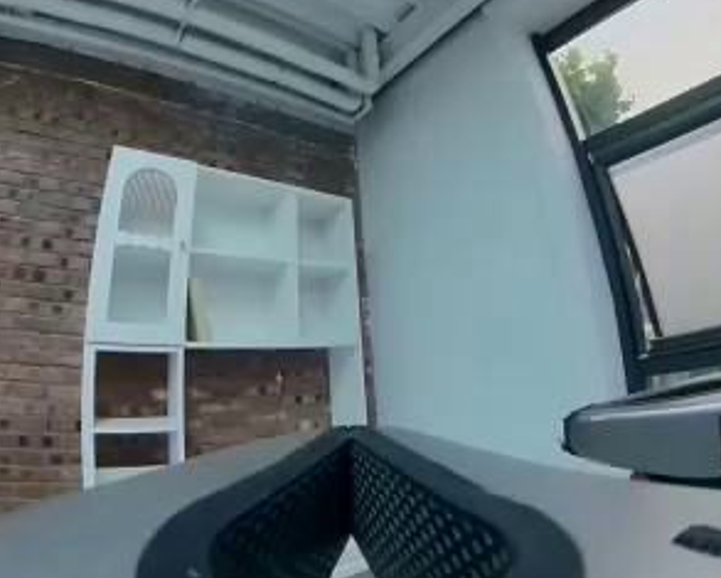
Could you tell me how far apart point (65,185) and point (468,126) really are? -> around 5.7 feet
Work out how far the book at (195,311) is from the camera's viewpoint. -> around 4.0 feet
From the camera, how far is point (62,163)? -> around 4.0 feet
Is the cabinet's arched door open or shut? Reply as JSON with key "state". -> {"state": "shut"}
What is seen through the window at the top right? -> A leafy green tree
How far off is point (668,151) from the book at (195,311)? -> around 6.2 feet
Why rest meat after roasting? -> Resting lets the juices settle back into the meat so it stays moist when cut.
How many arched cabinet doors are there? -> Just one
